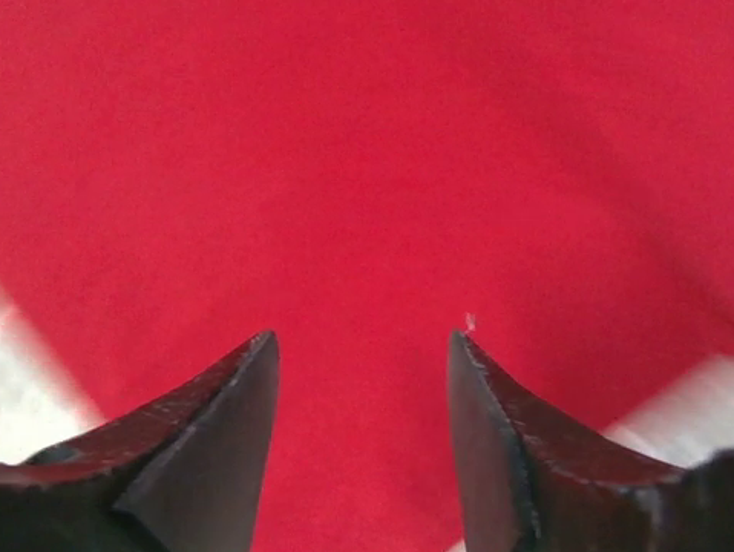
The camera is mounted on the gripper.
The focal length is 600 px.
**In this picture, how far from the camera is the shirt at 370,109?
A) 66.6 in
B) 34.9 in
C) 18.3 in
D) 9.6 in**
D

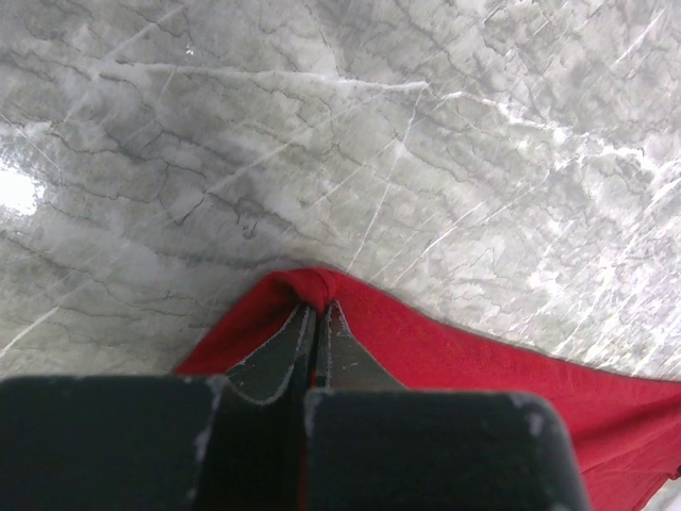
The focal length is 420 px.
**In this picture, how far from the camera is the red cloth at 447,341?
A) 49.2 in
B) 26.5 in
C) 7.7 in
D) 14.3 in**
C

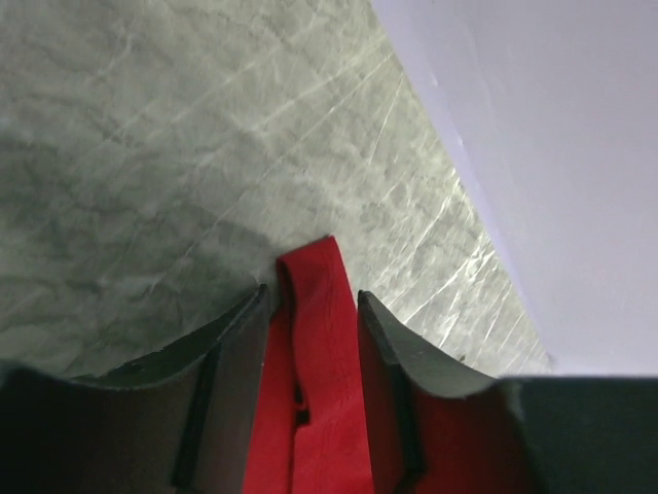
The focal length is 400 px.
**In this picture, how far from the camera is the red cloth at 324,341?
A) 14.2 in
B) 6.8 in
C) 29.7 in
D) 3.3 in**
B

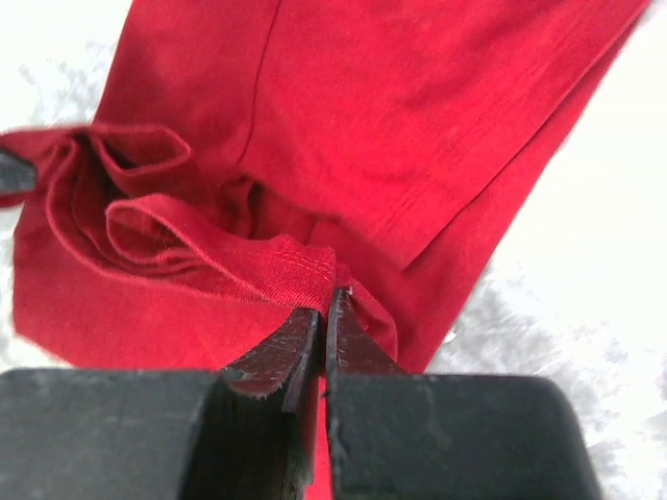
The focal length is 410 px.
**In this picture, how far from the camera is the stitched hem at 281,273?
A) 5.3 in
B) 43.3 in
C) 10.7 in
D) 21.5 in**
A

